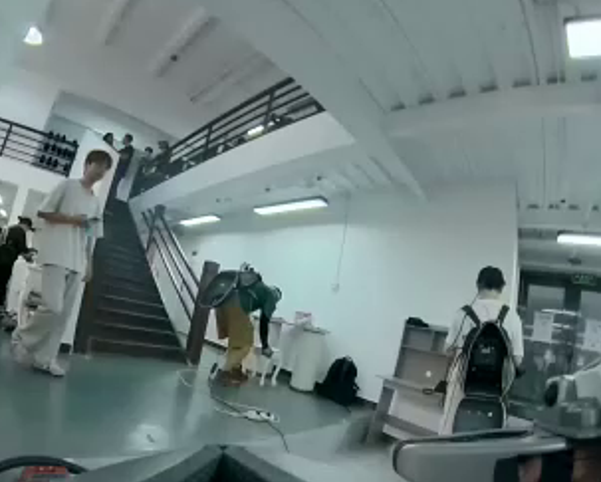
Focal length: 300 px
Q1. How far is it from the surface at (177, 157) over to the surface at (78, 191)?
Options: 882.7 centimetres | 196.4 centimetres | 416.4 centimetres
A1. 416.4 centimetres

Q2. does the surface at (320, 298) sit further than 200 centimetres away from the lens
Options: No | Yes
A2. Yes

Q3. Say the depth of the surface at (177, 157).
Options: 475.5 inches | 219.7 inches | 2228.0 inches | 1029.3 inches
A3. 219.7 inches

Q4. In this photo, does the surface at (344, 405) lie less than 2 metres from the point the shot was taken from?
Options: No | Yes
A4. No

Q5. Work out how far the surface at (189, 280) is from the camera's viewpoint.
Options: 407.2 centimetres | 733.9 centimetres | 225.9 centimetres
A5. 407.2 centimetres

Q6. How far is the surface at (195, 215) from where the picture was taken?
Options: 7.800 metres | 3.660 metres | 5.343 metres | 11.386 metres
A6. 5.343 metres

